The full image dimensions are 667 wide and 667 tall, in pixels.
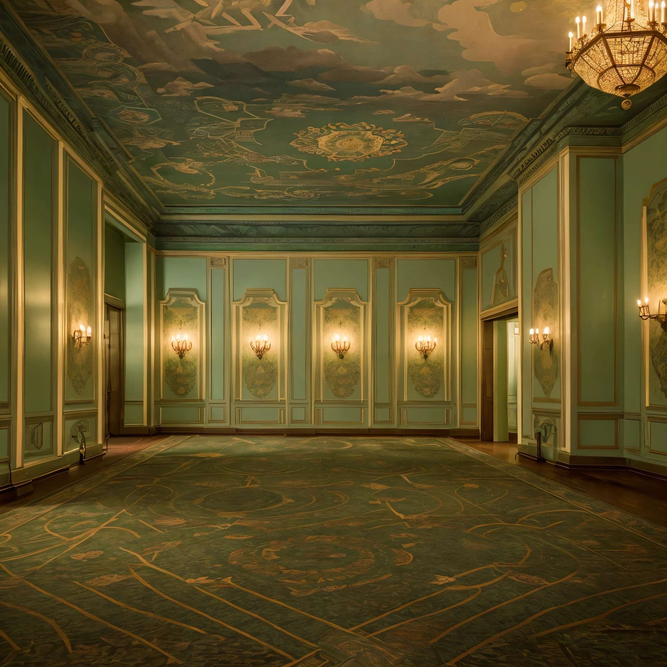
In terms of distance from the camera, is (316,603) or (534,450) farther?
(534,450)

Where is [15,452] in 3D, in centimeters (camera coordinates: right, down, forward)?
(-296, 111, 520)

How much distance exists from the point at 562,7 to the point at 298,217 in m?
6.49

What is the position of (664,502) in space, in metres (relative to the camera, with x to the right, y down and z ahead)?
(2.86, 1.46, 4.84)

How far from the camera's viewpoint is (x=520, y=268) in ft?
27.1

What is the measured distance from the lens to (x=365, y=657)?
2191mm

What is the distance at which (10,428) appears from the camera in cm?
514

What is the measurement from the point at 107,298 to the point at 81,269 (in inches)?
104

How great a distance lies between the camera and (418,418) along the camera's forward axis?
11062mm

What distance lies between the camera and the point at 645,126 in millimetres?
6316

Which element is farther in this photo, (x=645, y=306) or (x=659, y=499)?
(x=645, y=306)

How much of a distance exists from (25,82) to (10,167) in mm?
919

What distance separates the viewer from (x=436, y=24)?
4.97 m

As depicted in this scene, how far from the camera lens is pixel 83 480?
5.86 metres

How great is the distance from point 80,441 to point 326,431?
16.6 feet

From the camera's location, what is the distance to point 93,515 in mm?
4402

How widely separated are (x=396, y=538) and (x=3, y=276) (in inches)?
162

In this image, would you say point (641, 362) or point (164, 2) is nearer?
point (164, 2)

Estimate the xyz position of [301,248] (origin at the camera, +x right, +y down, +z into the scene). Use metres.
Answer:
(-0.65, -1.72, 11.29)

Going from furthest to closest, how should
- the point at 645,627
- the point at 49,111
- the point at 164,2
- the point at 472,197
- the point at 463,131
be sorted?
the point at 472,197
the point at 463,131
the point at 49,111
the point at 164,2
the point at 645,627

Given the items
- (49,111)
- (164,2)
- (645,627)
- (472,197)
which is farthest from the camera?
(472,197)

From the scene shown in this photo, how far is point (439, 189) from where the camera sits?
9.42 metres

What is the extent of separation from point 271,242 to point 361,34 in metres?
6.43
